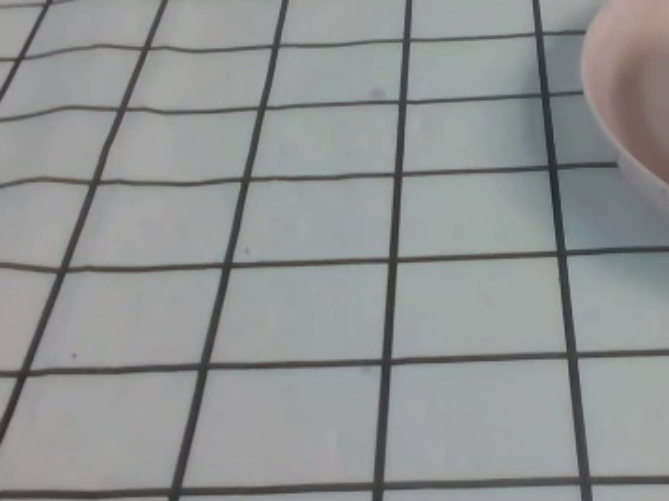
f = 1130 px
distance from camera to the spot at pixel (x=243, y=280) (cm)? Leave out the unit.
33.1
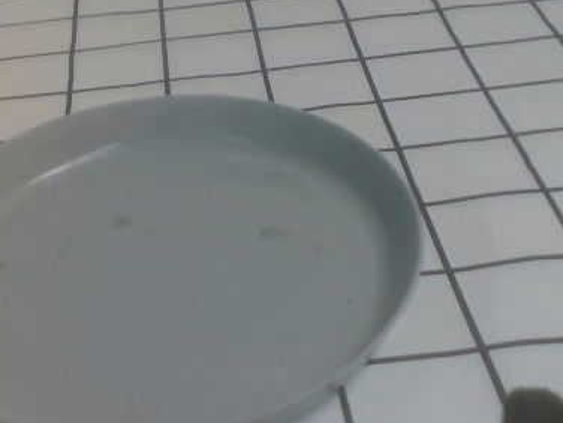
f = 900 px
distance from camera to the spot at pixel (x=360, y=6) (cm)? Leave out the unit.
49.1
